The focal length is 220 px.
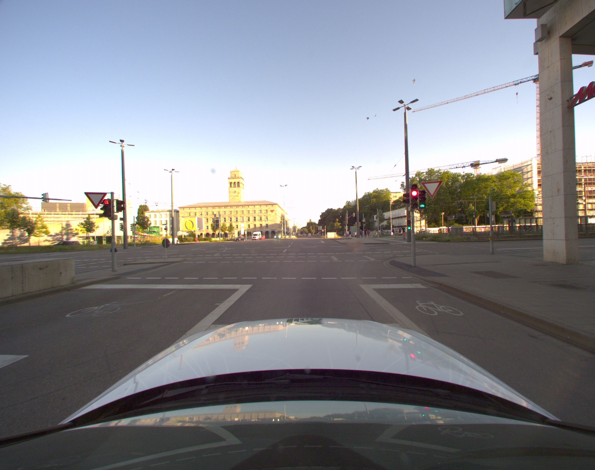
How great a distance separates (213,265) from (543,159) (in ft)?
51.7

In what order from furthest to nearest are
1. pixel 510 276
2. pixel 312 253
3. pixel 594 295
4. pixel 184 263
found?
pixel 312 253 > pixel 184 263 > pixel 510 276 > pixel 594 295

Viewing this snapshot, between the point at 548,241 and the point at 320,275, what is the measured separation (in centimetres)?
1023

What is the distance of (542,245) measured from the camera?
9823mm

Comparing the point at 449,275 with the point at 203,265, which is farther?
the point at 203,265

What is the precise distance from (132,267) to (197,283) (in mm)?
6697

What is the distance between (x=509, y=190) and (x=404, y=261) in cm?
7368

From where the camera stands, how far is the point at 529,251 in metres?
13.8

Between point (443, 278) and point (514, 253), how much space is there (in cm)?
1022

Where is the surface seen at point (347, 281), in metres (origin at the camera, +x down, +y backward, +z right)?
(1.51, -7.23, 1.50)

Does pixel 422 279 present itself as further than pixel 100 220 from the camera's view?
No

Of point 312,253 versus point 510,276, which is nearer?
point 510,276

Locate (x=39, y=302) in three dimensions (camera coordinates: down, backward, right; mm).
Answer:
(1575, -5158, -6067)

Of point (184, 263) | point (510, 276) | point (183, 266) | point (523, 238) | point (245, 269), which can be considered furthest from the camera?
point (523, 238)

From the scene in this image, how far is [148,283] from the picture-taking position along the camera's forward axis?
277 inches

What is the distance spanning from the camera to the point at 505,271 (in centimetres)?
793

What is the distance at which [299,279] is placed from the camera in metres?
7.53

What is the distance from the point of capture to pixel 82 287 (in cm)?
652

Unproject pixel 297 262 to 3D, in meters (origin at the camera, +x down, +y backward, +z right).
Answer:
(1.51, -11.73, -0.23)

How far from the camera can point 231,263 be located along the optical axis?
11678mm

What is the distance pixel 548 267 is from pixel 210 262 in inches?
585

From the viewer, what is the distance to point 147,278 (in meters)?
7.99

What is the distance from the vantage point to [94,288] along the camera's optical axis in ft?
21.4
